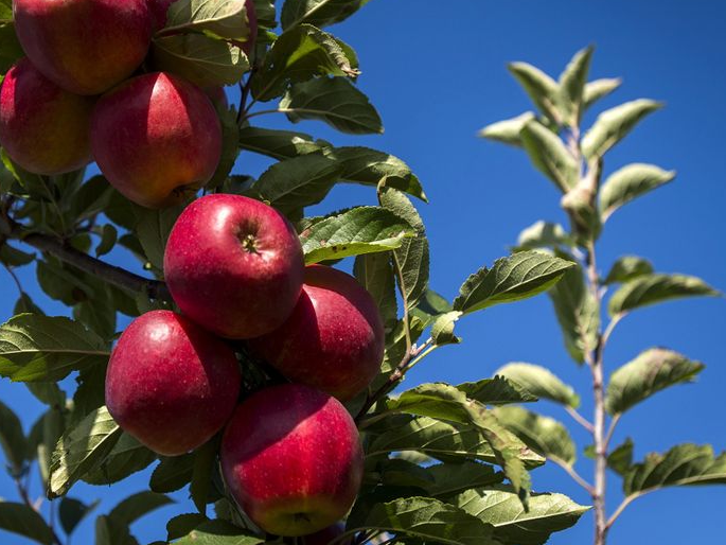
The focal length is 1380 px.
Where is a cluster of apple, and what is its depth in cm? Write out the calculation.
Pixel: (270, 330)
Edges: (199, 200), (306, 531)
Apparent size = sqrt((306 - 199)**2 + (531 - 200)**2) = 348 px
True size ~ 17.5 cm
Depth = focal length * true size / apparent size = 1380 * 17.5 / 348 = 69.4 cm
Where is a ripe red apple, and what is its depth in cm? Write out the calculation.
Pixel: (291, 459)
Edges: (272, 386), (312, 531)
Apparent size = sqrt((312 - 272)**2 + (531 - 386)**2) = 150 px
True size ~ 7.4 cm
Depth = focal length * true size / apparent size = 1380 * 7.4 / 150 = 68.1 cm
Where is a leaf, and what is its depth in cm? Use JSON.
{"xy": [444, 529], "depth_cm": 70.0}
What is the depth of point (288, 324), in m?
0.71
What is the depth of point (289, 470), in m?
0.68
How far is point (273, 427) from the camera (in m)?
0.69
